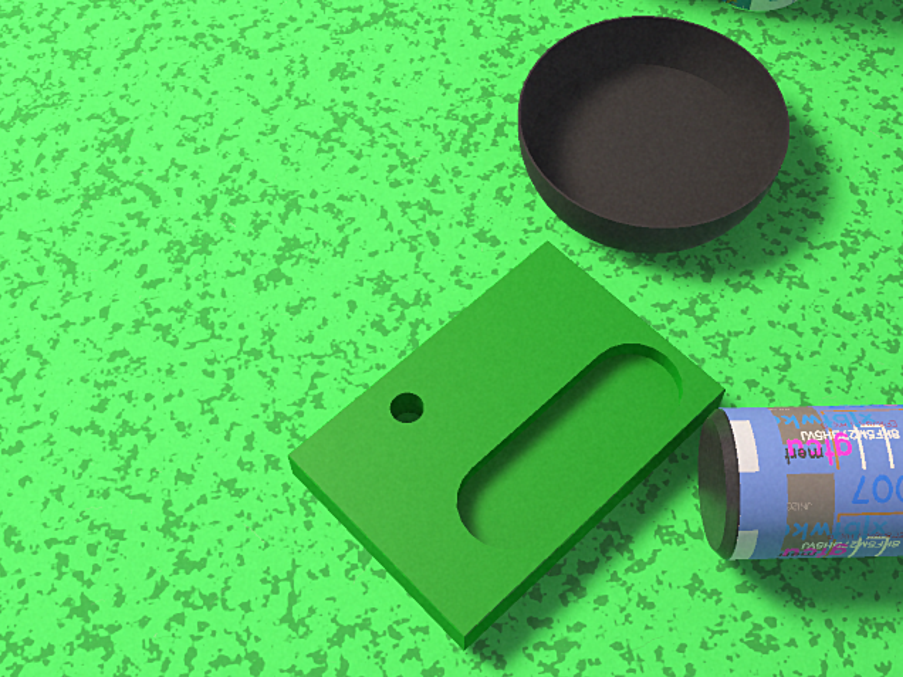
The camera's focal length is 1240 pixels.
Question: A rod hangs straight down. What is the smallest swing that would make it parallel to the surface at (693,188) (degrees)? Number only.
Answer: 90

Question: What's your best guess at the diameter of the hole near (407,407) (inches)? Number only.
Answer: 0.6

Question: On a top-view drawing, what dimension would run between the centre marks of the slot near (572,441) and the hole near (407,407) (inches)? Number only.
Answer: 3.1

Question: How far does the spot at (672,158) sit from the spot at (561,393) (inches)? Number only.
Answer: 6.4

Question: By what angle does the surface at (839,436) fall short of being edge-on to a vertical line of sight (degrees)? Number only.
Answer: 78

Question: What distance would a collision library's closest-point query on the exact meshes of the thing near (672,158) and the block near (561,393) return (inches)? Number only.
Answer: 0.7

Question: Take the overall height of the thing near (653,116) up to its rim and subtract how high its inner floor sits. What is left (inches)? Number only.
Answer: 1.2

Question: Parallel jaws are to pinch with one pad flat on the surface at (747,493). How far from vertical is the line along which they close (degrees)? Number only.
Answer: 30

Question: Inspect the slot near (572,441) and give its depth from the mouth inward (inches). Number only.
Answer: 0.4

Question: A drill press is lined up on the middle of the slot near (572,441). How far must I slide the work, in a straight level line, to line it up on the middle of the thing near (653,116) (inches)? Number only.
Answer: 7.3

